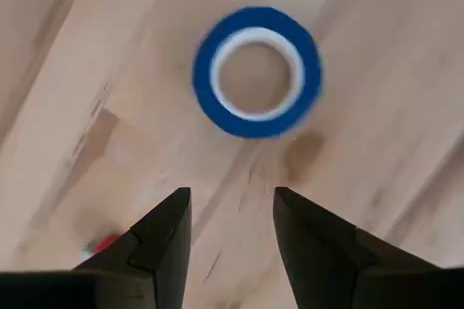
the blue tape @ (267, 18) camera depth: 16.3 centimeters
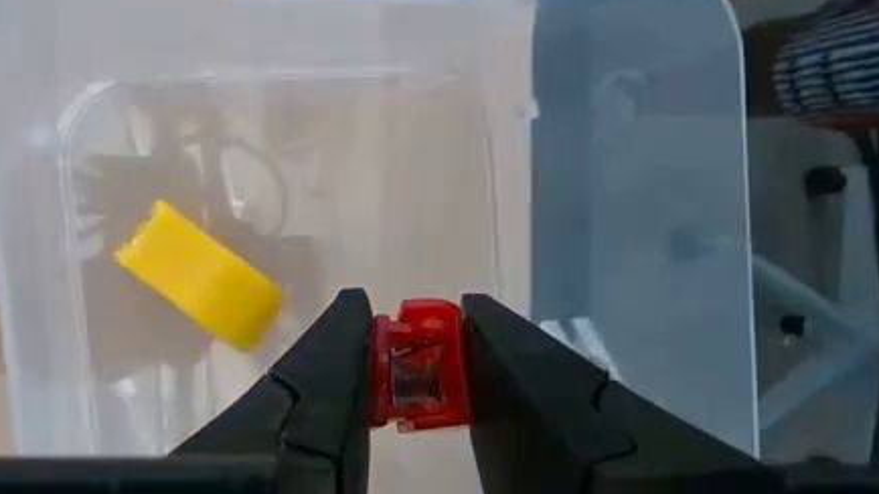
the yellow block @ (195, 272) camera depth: 15.1 centimeters
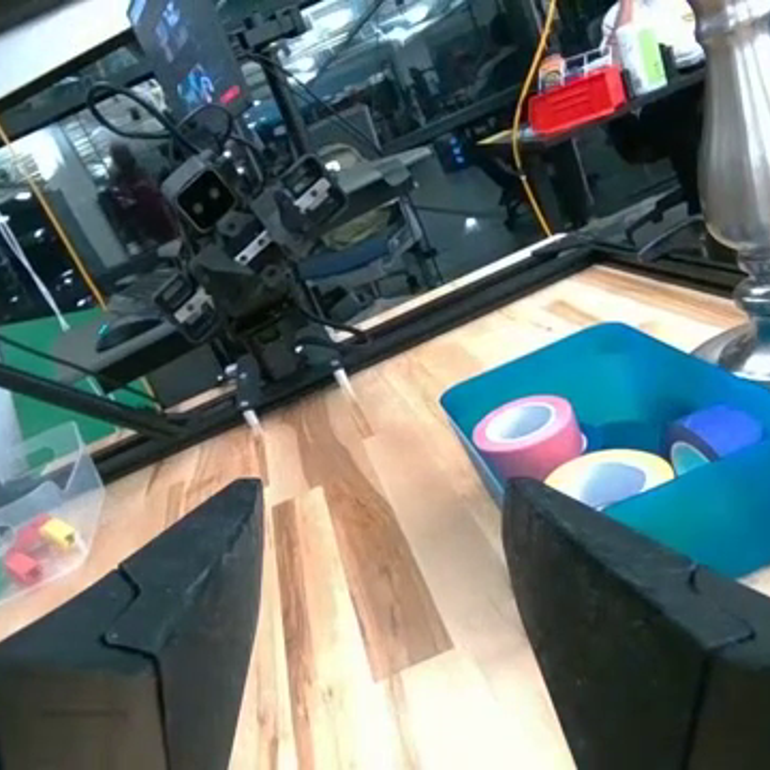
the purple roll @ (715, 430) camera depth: 34.6 centimeters
